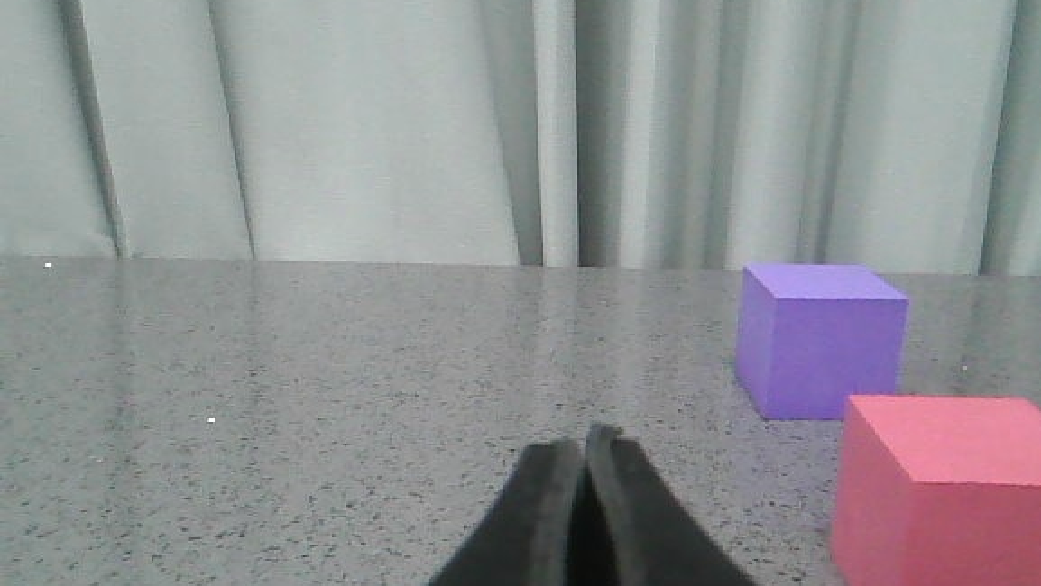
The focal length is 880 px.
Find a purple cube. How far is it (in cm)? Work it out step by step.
Position in the image: (819, 338)
Edges: (736, 341), (902, 341)
Size in pixels = 902 - 736 = 166 px
Physical size ≈ 8.2 cm
Depth = focal length * physical size / size in pixels = 880 * 8.2 / 166 = 43.5 cm
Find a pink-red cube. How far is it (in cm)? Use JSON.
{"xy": [976, 527], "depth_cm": 24.0}
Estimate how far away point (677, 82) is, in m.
0.64
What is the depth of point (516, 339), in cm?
50.9
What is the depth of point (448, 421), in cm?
40.0
